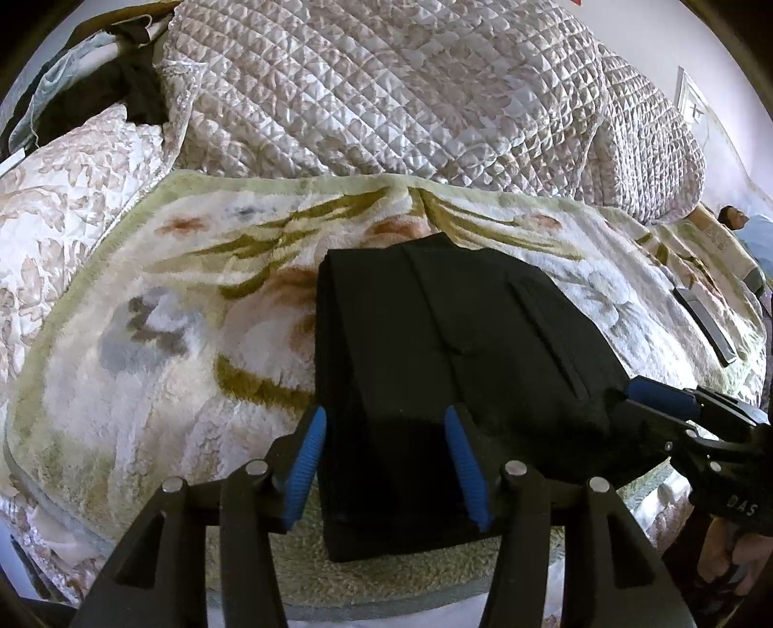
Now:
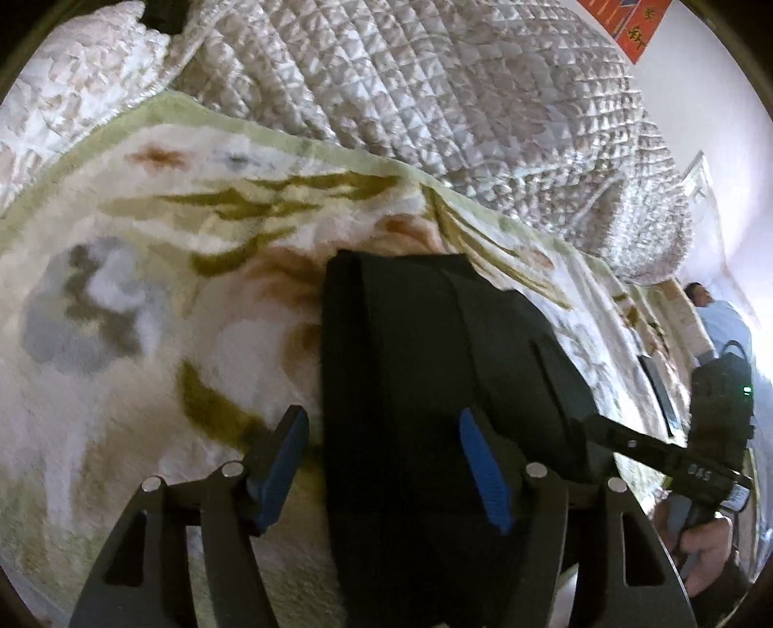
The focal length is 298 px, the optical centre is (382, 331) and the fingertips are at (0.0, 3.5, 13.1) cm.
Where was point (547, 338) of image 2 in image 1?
[528, 281]
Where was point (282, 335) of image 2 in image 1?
[289, 326]
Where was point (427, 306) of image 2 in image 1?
[389, 277]
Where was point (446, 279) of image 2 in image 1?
[405, 252]
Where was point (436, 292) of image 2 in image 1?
[398, 266]
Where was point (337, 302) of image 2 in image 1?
[323, 296]
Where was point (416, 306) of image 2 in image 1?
[379, 280]
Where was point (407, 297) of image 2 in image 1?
[371, 275]
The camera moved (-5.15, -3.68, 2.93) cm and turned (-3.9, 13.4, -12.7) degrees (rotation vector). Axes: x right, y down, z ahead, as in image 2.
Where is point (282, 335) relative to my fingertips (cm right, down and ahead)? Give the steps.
In image 1: (289, 326)
Lens distortion: small
Without the rotation = (289, 326) rotated by (3.9, -13.4, 12.7) degrees = (211, 273)
Disparity in x = 211 − 282 = -71 px
Pixels from centre = 211 − 382 = -171 px
Depth = (focal length × move right − pixels from centre × move ahead) / disparity = (298 × (-5.15) − (-171) × 2.93) / (-71) = (-1534.7 − (-501.03)) / (-71) = -1033.67 / (-71) = 14.6 cm
Right of the camera ≈ -5.1 cm
Down from the camera ≈ 0.2 cm
Offset = (right, down, depth) − fingertips = (-5.1, 0.2, 14.6) − (0.0, 3.5, 13.1) = (-5.1, -3.3, 1.5) cm
Between the fingers? no
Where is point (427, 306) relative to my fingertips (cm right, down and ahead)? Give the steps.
In image 1: (389, 277)
Lens distortion: small
Without the rotation = (389, 277) rotated by (3.9, -13.4, 12.7) degrees = (333, 250)
Disparity in x = 333 − 427 = -94 px
Pixels from centre = 333 − 382 = -49 px
Depth = (focal length × move right − pixels from centre × move ahead) / disparity = (298 × (-5.15) − (-49) × 2.93) / (-94) = (-1534.7 − (-143.57)) / (-94) = -1391.13 / (-94) = 14.8 cm
Right of the camera = (x − centre x) × depth / focal length = (427 − 382) × 14.8 / 298 = 2.2 cm
Down from the camera = (y − centre y) × depth / focal length = (306 − 331) × 14.8 / 298 = -1.2 cm
Offset = (right, down, depth) − fingertips = (2.2, -1.2, 14.8) − (0.0, 3.5, 13.1) = (2.2, -4.7, 1.7) cm
Between the fingers? no
